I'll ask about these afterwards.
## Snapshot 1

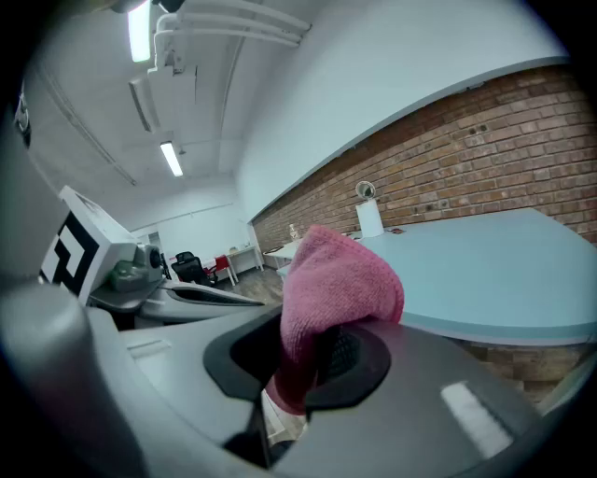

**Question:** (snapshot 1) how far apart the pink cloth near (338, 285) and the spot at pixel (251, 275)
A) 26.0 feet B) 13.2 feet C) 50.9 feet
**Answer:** B

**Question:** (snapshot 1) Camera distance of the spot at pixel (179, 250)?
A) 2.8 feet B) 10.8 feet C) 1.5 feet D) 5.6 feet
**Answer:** B

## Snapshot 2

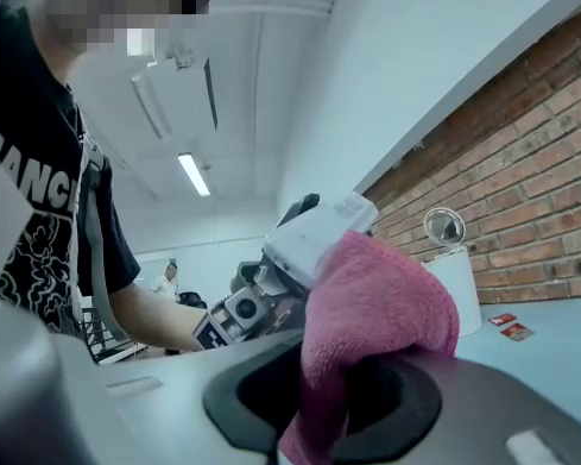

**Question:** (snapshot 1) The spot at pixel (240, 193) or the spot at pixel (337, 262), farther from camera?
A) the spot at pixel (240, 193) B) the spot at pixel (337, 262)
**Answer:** A

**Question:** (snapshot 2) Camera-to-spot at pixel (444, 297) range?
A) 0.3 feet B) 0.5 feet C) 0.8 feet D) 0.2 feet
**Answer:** D

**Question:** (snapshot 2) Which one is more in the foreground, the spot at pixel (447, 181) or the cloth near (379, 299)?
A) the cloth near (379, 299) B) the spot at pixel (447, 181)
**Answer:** A

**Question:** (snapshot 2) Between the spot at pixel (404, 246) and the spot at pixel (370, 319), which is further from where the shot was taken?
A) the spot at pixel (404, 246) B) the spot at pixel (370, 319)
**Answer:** A

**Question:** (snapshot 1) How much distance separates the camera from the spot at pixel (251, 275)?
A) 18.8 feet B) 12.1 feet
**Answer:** B

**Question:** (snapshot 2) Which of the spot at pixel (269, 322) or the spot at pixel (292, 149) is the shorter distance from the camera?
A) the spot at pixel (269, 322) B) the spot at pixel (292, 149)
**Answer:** A

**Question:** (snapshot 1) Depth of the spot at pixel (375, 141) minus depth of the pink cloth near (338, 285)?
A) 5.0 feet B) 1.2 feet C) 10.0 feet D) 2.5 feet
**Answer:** D

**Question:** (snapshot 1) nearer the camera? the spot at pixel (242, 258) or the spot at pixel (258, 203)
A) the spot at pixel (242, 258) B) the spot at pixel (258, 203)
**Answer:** B

